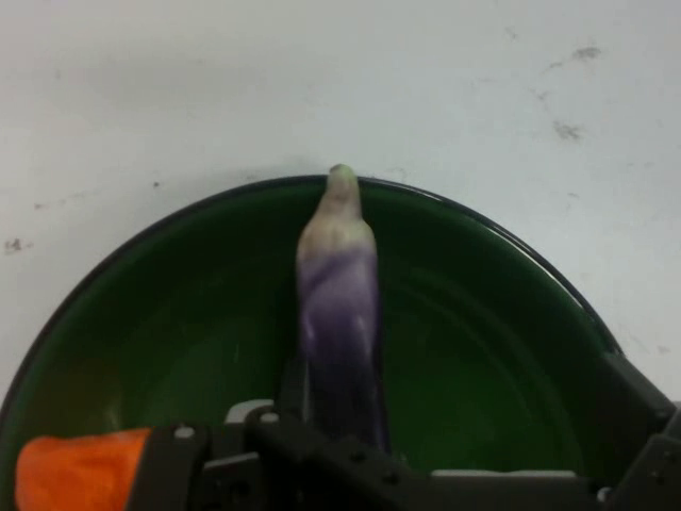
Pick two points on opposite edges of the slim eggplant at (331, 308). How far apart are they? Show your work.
Physical size ≈ 2.5 cm
Edge pixels: (300, 310), (378, 306)
Apparent size = √((378 − 300)² + (310 − 306)²) = 78 px
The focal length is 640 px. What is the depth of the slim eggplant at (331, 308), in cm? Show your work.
Distance = focal length × physical size / apparent size = 640 × 2.5 / 78 = 20.5 cm
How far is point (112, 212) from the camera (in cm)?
26.1
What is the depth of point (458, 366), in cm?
23.5
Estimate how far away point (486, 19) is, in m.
0.285
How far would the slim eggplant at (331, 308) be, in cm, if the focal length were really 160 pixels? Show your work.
Distance = focal length × physical size / apparent size = 160 × 2.5 / 78 = 5.1 cm
